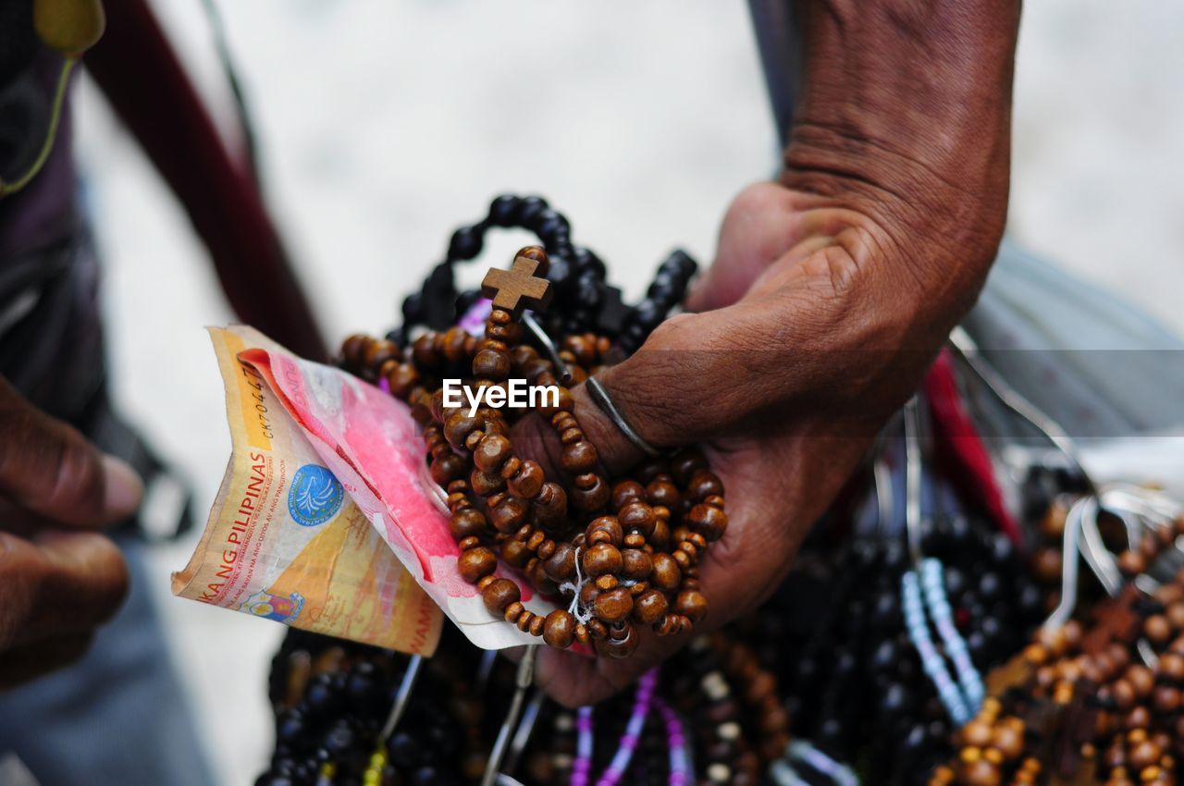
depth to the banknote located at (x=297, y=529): 38.4 centimeters
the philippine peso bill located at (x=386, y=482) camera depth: 38.4 centimeters
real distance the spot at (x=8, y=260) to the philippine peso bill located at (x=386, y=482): 24.4 centimeters
